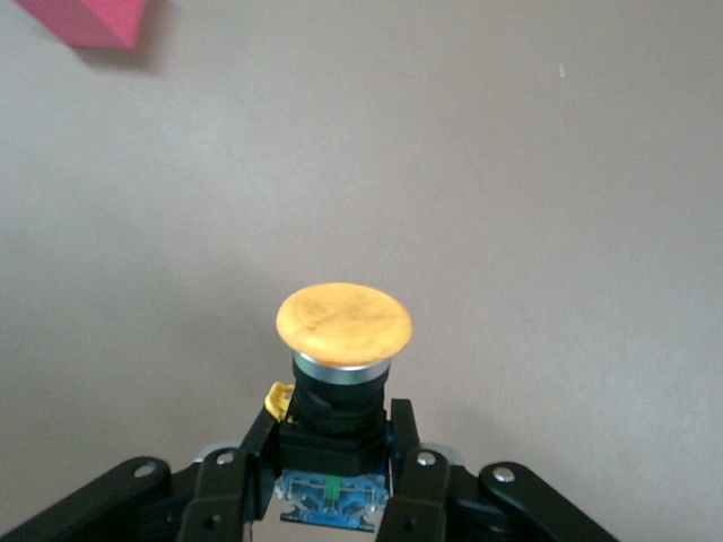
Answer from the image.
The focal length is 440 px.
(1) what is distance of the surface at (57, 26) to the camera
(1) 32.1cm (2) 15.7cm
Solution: 1
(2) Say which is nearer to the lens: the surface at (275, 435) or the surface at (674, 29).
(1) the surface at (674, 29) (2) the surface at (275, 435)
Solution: 2
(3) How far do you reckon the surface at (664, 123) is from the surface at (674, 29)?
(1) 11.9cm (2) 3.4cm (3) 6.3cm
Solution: 3
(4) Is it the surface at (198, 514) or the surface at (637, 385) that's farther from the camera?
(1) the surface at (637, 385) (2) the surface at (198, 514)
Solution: 1
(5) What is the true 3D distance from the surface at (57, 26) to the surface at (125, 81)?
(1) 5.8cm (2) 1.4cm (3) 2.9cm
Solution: 1
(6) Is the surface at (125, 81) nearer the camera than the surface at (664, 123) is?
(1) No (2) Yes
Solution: 1
